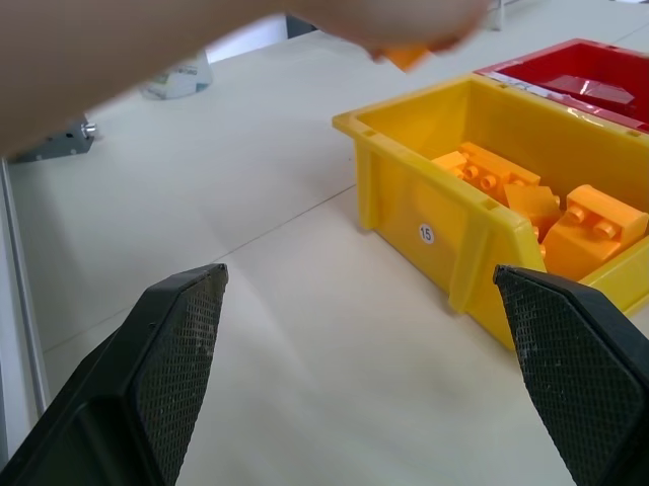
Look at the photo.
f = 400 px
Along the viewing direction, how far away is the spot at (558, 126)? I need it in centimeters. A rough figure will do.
Estimated at 25 cm.
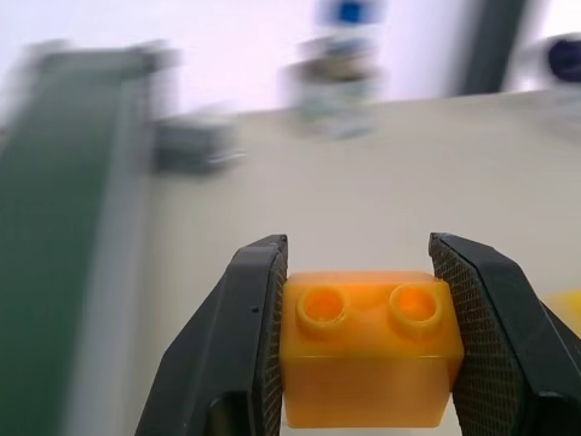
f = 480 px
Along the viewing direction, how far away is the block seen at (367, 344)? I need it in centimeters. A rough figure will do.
Estimated at 8 cm.
